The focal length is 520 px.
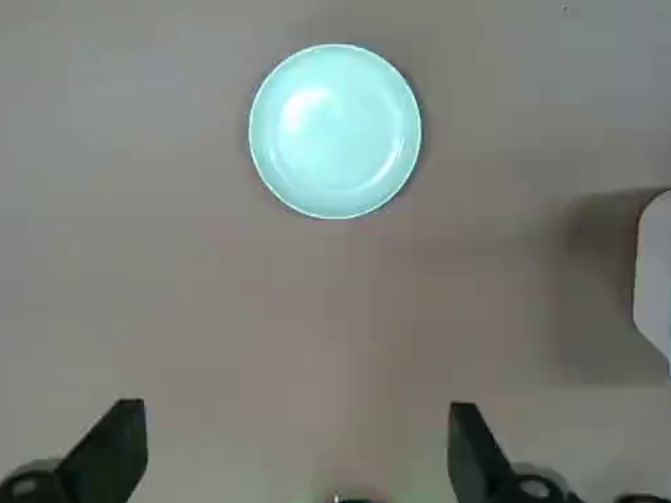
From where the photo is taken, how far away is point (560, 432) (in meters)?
0.71

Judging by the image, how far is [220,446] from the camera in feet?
2.42

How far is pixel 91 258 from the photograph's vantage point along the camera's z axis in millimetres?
676

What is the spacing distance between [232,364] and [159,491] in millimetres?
241

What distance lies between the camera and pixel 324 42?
59.7 cm

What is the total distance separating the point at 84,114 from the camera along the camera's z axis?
0.63 metres

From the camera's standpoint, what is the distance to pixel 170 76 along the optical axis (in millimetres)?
614

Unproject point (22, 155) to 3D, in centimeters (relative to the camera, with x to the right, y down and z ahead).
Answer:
(-39.9, -12.3, 64.6)

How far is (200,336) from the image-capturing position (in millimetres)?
697

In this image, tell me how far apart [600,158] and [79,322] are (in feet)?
2.31

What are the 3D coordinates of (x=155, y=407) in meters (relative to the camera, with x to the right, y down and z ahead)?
(-0.254, 0.220, 0.728)

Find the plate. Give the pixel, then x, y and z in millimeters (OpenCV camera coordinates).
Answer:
[335,132], at (0, -142, 615)

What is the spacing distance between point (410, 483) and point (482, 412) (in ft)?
0.48

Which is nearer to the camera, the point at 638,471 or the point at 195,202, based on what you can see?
the point at 195,202

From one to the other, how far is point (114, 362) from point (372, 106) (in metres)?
0.49

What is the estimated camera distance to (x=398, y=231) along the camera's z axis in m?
0.65

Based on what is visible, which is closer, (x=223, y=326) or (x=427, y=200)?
(x=427, y=200)

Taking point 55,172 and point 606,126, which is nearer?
point 606,126
